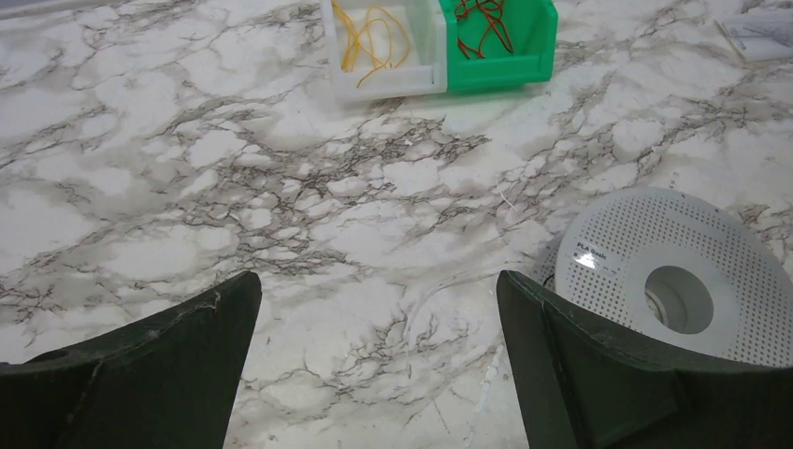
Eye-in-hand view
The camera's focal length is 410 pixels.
The straight-line distance between the gripper tips and the white bin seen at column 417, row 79 is 0.329 m.
The forward offset of the perforated white spool seen at column 648, row 228 from the gripper's fingertips along the approach axis is 0.134 m.
Lining my fingers up with the perforated white spool seen at column 648, row 228 takes a sideways move of 0.217 m right.
